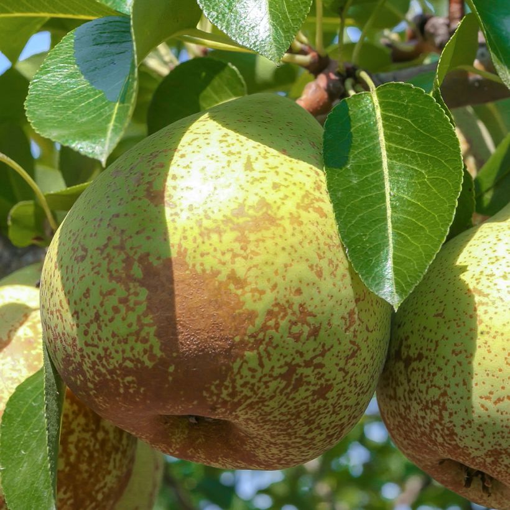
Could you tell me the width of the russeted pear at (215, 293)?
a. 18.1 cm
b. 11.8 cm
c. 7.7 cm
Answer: c
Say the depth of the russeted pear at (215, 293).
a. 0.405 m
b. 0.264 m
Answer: b
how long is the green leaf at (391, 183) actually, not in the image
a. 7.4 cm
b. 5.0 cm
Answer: b
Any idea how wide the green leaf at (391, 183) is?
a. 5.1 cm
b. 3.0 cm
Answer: b
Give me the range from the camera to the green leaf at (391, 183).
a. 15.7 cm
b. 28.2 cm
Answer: b
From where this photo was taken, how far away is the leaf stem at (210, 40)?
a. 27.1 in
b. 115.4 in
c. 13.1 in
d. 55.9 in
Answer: c
